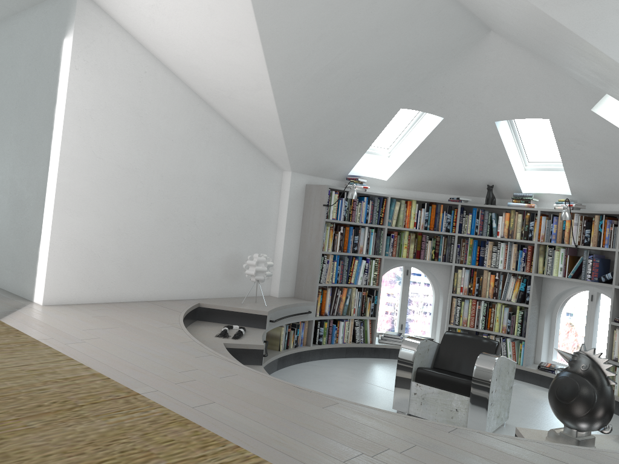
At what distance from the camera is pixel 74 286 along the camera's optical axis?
14.8 feet

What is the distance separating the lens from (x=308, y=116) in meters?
5.31

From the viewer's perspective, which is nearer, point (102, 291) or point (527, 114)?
point (102, 291)

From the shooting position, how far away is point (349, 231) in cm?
655

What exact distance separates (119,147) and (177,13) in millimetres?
1294

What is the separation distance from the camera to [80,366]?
0.81 feet

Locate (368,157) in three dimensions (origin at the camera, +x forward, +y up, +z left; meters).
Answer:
(6.83, 0.75, -0.75)

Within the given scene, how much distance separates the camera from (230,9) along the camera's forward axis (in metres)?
3.92

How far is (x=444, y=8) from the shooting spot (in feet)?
14.8

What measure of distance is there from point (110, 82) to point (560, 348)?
2565cm

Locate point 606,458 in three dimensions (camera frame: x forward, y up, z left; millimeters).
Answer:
(2331, -1057, -1292)

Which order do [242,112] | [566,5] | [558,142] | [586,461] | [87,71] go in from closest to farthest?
[586,461]
[566,5]
[87,71]
[242,112]
[558,142]

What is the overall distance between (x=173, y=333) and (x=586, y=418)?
8.64ft

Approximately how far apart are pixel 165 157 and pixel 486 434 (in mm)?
3769

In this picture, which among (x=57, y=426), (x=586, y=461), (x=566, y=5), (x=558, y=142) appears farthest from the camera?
(x=558, y=142)

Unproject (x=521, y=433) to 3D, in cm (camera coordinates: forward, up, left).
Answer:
(304, -123, -120)

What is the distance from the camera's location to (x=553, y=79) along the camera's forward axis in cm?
500

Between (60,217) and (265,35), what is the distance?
2225 mm

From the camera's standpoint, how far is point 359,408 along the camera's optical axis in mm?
2643

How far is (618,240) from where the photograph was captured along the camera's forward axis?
5.58 m

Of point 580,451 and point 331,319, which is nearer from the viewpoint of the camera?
point 580,451

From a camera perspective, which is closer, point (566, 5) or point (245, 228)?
point (566, 5)

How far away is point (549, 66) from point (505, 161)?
1.67 m
